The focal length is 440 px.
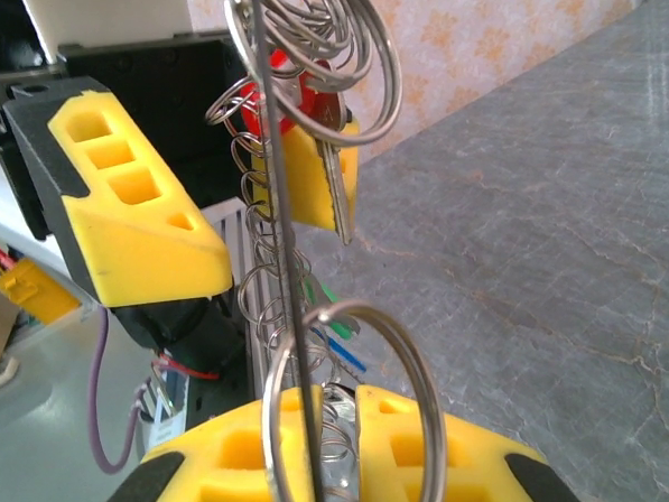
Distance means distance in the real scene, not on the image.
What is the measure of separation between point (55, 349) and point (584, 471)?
707 millimetres

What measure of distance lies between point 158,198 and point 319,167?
51 mm

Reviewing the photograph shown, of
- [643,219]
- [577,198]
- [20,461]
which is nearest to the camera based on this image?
[643,219]

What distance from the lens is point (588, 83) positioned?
528 mm

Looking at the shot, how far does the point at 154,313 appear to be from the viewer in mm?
366

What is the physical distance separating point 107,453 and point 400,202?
41.8 centimetres

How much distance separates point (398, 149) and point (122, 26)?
20.08 inches

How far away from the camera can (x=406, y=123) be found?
707 millimetres

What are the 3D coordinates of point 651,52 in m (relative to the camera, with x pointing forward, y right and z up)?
(0.513, 0.386, 0.242)

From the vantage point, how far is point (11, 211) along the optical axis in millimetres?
377

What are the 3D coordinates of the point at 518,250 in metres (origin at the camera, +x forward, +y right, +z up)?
(0.387, 0.164, 0.001)

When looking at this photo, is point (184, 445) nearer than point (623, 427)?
Yes

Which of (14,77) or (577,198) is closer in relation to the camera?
(14,77)

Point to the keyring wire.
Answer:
(275, 143)

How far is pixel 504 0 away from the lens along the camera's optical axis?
63.7cm

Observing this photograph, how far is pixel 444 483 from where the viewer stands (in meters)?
0.058

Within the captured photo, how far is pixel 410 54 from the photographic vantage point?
0.652 meters

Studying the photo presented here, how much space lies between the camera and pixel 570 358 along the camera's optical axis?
29.6cm
